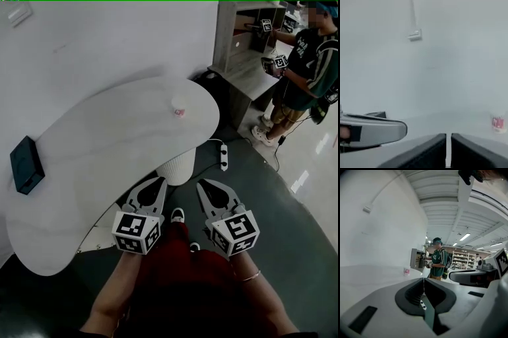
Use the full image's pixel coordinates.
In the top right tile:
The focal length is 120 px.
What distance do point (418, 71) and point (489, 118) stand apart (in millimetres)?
527

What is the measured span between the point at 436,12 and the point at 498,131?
845mm

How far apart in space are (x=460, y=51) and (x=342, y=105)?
1004mm

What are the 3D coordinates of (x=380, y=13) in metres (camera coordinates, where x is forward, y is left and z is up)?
(0.877, 0.369, 0.558)

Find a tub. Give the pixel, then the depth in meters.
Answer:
(498, 122), 0.321 meters

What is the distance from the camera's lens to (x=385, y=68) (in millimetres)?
854

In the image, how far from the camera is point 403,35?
835 mm

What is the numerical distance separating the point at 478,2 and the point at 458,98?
29.47 inches

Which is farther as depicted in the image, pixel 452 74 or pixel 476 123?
pixel 452 74

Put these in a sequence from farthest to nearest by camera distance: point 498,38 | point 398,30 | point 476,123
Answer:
point 398,30, point 498,38, point 476,123

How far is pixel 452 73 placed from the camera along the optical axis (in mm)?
770

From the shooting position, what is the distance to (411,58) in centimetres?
82.2

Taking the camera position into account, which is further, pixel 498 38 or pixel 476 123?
pixel 498 38

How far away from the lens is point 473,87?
74.5cm

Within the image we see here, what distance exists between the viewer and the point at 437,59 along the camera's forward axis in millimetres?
788

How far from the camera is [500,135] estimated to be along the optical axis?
324 mm

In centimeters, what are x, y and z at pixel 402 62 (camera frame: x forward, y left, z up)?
(83.2, 15.4, 14.4)

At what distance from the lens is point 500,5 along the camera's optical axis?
0.70m
